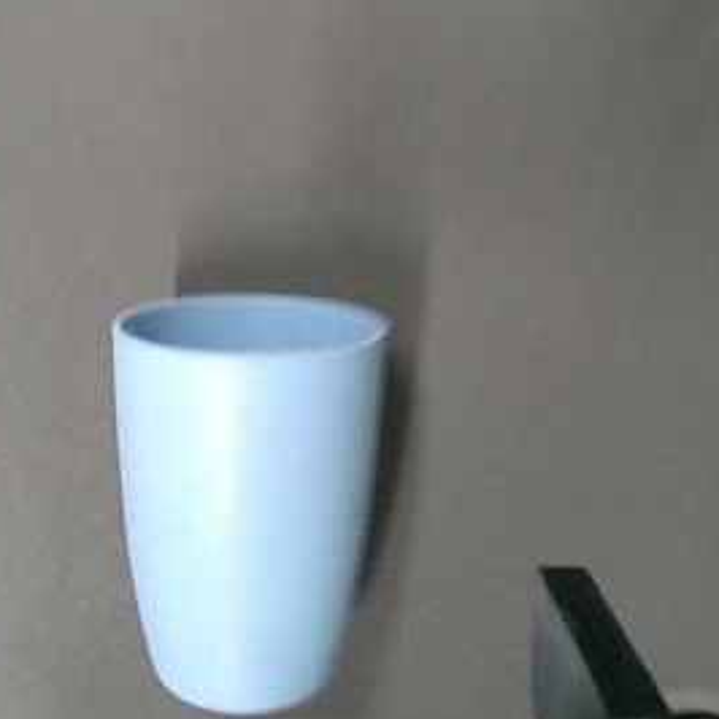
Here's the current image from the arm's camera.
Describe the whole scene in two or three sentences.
A plain light blue cup without a handle appears against a grey-brown surface, with a soft shadow behind it. Part of a dark gripper finger pokes in at the bottom right corner. The rest of the background is plain and empty.
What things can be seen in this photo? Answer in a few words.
A light blue cup and part of a dark gripper
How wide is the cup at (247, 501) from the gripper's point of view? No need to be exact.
Approx. 7 centimetres.
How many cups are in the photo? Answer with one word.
One
